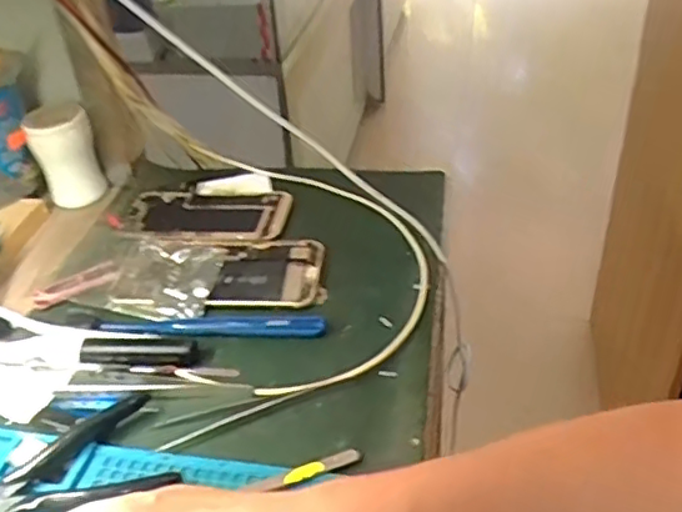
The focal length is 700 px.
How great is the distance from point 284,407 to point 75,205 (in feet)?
1.120

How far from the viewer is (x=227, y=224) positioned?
1.980 feet

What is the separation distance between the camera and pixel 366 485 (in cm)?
30.2

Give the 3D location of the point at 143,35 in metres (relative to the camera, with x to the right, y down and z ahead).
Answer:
(-0.348, -0.387, 1.233)

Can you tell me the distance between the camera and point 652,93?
89.1 cm

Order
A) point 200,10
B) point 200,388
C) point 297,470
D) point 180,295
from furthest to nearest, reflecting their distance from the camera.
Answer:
point 200,10
point 180,295
point 200,388
point 297,470

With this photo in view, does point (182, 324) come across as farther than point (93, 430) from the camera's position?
Yes

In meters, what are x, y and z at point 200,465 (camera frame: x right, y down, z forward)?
(-0.081, 0.121, 0.405)

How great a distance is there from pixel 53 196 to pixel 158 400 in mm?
290

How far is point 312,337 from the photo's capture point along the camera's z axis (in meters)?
0.475

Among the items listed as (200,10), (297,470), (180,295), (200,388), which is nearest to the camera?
(297,470)

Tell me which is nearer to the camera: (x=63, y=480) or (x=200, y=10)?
(x=63, y=480)

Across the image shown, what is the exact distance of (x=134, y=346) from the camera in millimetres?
479

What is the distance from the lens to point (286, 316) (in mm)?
498

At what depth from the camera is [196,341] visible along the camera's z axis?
0.486m

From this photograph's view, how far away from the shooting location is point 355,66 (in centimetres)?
219.4

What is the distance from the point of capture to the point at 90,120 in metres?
0.638

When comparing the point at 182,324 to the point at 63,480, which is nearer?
the point at 63,480

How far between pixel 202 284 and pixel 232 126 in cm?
84.0

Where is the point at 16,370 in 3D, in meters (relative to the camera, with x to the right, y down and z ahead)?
(-0.218, 0.077, 0.473)

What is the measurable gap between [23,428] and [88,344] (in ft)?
0.230

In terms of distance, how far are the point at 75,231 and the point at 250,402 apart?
26.6 cm

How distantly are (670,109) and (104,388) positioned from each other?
794mm
